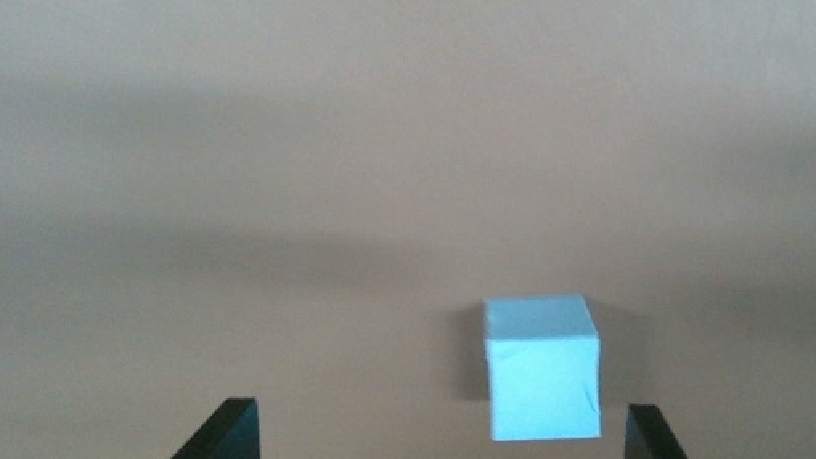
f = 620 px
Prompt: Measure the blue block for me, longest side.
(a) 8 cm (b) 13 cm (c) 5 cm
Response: (a) 8 cm

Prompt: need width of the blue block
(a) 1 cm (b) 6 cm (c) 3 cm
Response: (b) 6 cm

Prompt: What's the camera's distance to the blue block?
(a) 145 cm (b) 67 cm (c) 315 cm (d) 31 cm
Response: (d) 31 cm

